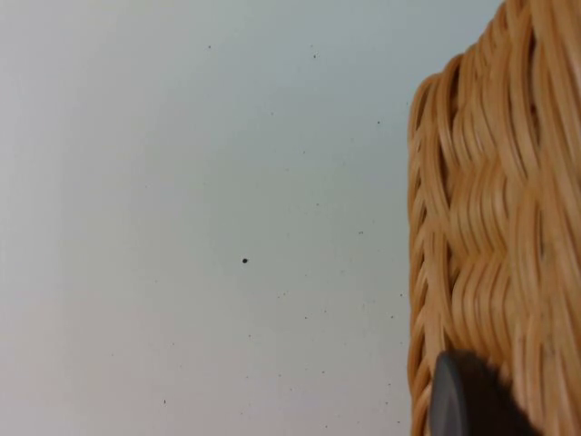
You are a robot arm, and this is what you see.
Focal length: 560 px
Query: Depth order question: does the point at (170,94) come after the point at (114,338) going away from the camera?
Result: Yes.
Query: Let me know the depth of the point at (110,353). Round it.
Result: 9 inches.
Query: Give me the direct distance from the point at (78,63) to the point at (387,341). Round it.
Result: 8 inches.
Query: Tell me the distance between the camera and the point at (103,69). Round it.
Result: 11 inches.
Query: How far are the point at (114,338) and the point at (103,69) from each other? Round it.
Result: 5 inches.
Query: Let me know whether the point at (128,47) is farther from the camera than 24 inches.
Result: No.
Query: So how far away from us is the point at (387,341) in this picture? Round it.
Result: 11 inches.
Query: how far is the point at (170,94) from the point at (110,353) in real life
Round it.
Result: 5 inches.
